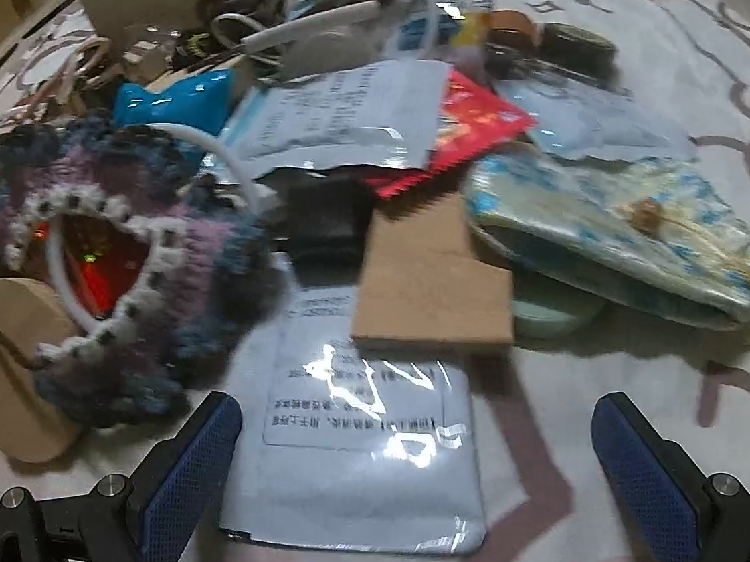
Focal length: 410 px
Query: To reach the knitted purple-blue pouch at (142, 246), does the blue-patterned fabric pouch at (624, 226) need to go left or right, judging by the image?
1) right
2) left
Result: 2)
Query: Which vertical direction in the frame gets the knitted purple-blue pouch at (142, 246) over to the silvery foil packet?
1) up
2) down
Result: 2)
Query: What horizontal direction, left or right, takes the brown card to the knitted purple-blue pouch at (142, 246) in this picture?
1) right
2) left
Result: 2)
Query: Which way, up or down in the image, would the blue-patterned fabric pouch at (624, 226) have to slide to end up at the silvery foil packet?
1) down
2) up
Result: 1)
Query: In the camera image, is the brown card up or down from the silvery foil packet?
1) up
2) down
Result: 1)
